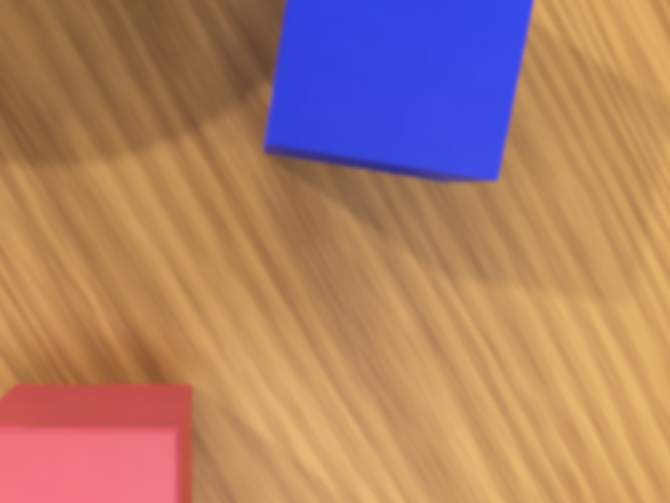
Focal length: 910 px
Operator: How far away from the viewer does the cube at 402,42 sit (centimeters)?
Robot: 19.0 cm
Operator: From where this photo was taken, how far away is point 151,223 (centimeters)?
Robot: 23.5 cm
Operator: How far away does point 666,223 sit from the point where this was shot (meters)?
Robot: 0.248 m
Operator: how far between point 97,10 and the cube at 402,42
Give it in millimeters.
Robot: 85 mm
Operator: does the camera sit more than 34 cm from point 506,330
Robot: No
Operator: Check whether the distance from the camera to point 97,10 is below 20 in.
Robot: Yes
